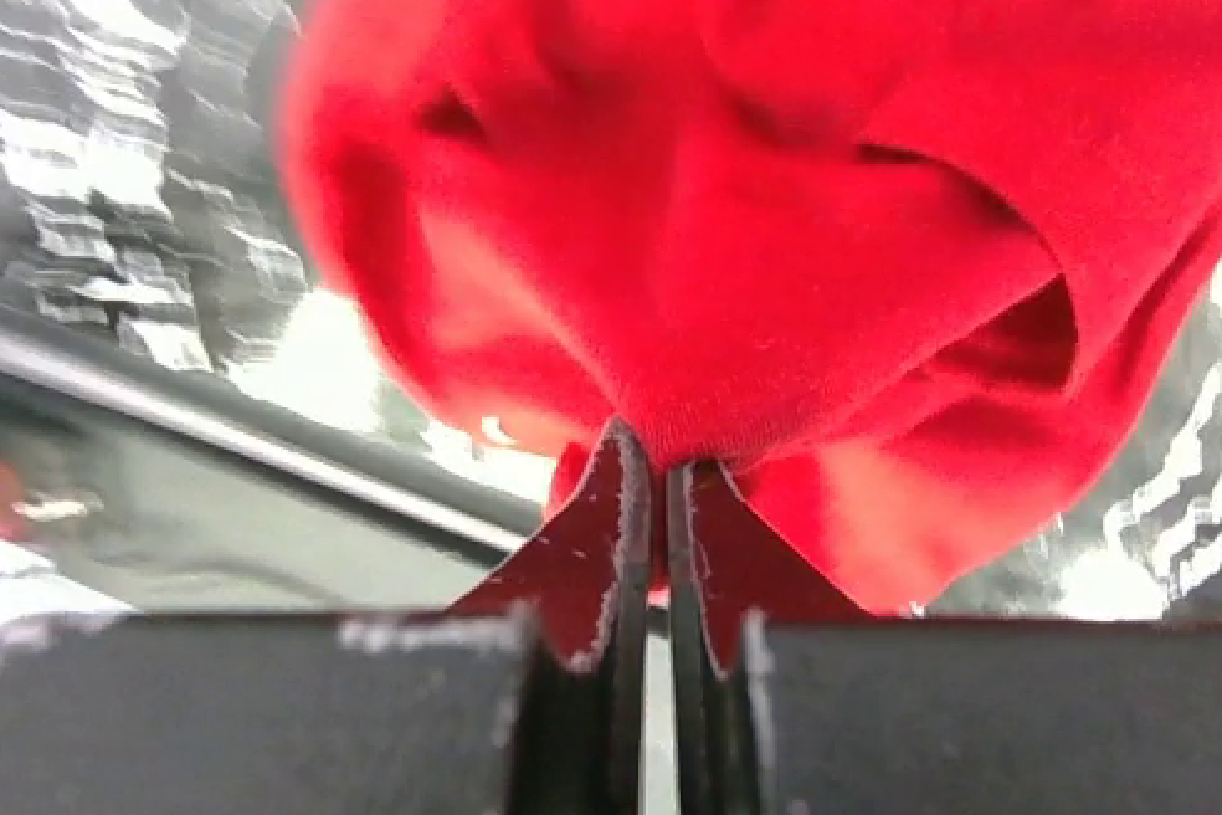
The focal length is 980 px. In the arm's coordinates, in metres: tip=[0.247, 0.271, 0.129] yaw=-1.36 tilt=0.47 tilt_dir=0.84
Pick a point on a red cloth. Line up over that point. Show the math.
Red cloth: pixel (796, 90)
Where the gripper would land: (800, 168)
Error right in the picture: about 0.003 m
Error up in the picture: about 0.029 m
Picture right, in the arm's axes = (cos(yaw), sin(yaw)) = (cos(-1.36), sin(-1.36)) = (0.209, -0.978)
Picture up, in the arm's axes = (-sin(yaw), cos(yaw)) = (0.978, 0.209)
Move = error right * picture right + error up * picture up = 0.003 * (0.209, -0.978) + 0.029 * (0.978, 0.209) = (0.029, 0.003) m
Goal = tip + move = (0.247, 0.271) + (0.029, 0.003) = (0.276, 0.274) m
Length of the move = sqrt(0.029^2 + 0.003^2) = 0.029 m
Lined up before moving (within 0.02 m)? 0.029 >= 0.02, so no
